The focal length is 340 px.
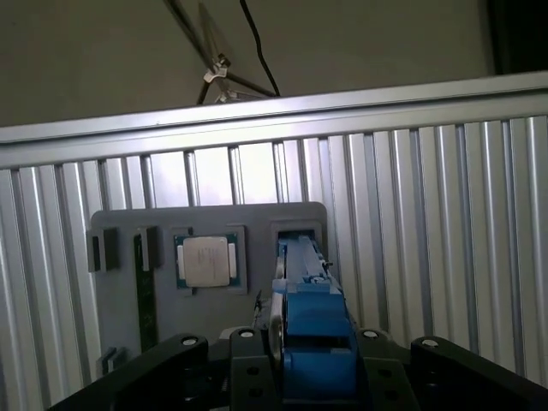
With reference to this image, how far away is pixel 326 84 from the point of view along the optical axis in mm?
1058

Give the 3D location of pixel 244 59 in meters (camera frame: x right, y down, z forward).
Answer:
(-0.099, -0.469, 1.058)

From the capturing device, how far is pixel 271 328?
0.361 feet

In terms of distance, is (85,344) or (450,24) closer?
(85,344)

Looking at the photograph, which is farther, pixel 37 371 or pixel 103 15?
pixel 103 15

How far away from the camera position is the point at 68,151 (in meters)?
0.30

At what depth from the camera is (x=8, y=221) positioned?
301 millimetres

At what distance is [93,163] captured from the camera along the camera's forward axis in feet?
0.97

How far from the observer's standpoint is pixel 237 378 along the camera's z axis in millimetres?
78

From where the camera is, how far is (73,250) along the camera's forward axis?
303 millimetres

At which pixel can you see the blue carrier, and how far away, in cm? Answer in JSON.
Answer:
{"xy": [312, 325], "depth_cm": 10.4}

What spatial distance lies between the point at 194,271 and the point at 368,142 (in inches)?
7.33

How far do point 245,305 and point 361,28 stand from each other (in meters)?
1.05

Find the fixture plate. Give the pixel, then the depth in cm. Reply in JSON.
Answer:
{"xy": [120, 223], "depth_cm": 29.2}

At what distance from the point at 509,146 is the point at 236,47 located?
94.7 cm

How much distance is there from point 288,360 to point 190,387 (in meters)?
0.03

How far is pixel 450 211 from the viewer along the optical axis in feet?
0.97

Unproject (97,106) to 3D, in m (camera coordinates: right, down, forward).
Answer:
(-0.584, -0.330, 1.087)

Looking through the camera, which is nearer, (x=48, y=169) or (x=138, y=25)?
(x=48, y=169)
